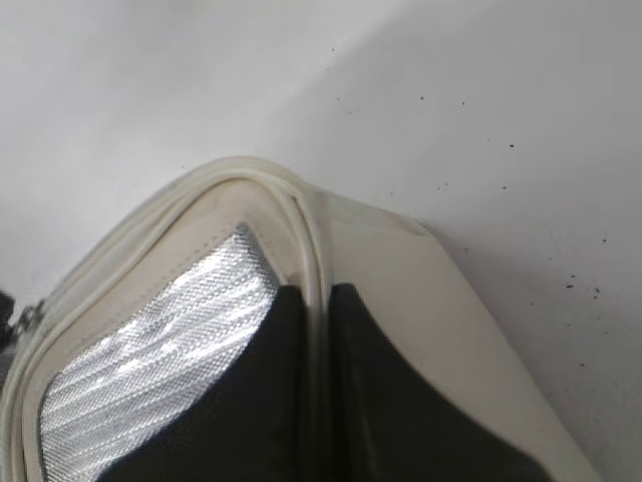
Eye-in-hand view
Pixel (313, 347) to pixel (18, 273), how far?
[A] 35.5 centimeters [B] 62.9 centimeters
A
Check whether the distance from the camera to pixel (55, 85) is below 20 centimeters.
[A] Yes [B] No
B
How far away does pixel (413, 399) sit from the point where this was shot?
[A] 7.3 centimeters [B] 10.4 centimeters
A
